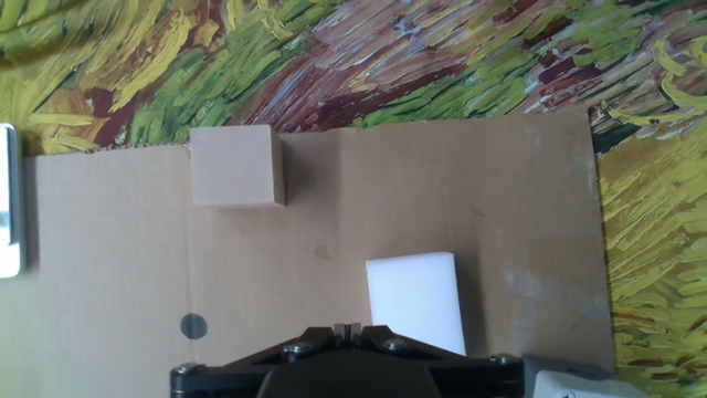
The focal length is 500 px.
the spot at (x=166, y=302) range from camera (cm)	42.1
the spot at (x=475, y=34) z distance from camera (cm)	43.4
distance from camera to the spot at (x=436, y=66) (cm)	43.4
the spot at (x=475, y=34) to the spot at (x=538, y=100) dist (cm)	7.8
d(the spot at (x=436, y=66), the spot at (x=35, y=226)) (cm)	36.8
